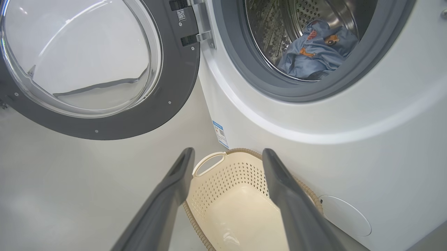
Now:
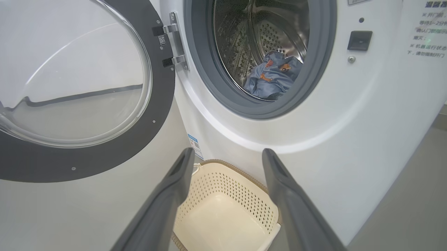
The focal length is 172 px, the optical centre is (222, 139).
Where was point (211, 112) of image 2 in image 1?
[239, 96]
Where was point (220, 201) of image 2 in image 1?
[246, 193]
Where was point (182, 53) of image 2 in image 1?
[208, 28]
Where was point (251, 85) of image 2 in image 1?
[287, 64]
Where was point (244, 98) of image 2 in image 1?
[278, 78]
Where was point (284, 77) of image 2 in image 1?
[331, 51]
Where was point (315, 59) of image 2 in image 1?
[387, 18]
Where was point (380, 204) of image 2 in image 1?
out of view
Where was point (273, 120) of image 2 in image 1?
[316, 104]
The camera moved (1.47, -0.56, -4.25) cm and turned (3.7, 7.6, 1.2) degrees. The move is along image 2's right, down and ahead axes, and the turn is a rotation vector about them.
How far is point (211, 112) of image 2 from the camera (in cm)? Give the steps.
Same point in image 1: (239, 96)
Lens distortion: small
With the camera's turn undone = (239, 96) rotated by (-3.7, -7.6, -1.2) degrees = (215, 108)
Parallax in x = 215 - 211 = 4 px, too small to triangulate
Depth ≈ 50.5 cm
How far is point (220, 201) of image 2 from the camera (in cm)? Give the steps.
Same point in image 1: (246, 193)
Lens distortion: small
With the camera's turn undone = (246, 193) rotated by (-3.7, -7.6, -1.2) degrees = (225, 205)
Parallax in x = 225 - 220 = 5 px, too small to triangulate
Depth ≈ 58.5 cm
